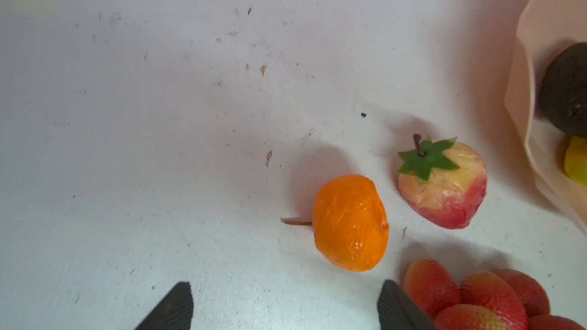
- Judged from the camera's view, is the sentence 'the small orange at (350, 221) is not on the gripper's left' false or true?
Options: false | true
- true
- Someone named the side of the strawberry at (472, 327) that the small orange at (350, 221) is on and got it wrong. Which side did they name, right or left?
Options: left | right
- right
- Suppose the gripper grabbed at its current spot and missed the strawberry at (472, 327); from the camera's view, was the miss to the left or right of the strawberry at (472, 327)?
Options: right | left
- left
